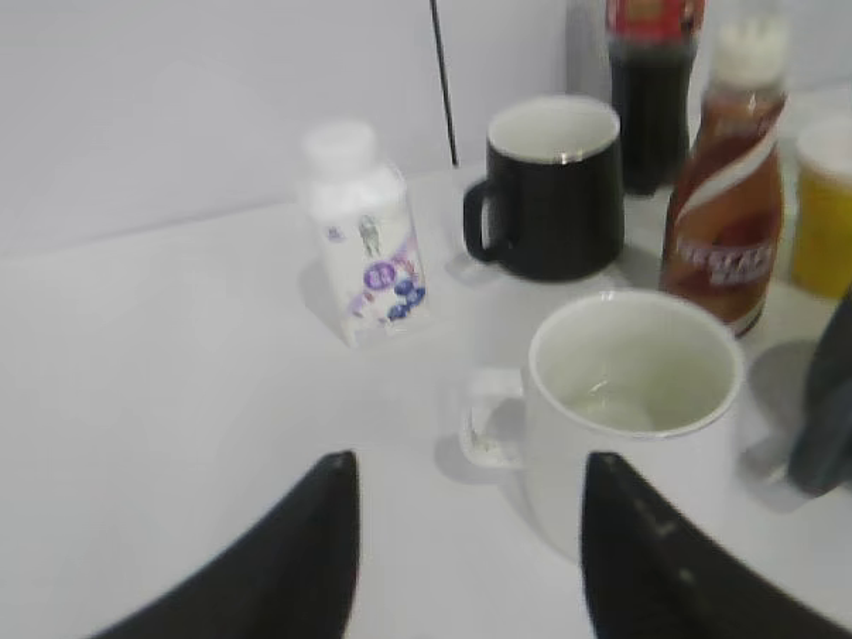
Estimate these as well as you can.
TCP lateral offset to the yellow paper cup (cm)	right: 22.2
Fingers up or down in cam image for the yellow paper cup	up
